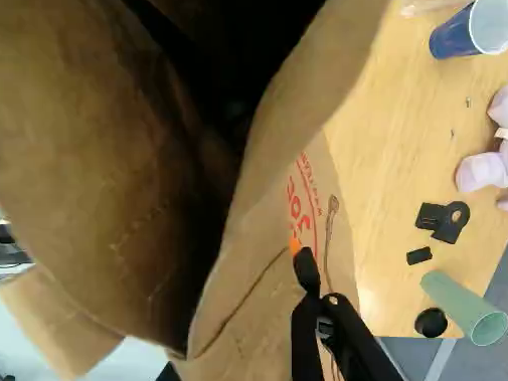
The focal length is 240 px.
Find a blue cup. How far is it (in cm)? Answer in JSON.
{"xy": [486, 26], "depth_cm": 40.6}
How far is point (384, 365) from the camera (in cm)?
9.4
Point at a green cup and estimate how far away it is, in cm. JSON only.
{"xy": [480, 328], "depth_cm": 51.8}
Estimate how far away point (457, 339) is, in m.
0.778
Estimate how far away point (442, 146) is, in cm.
52.6
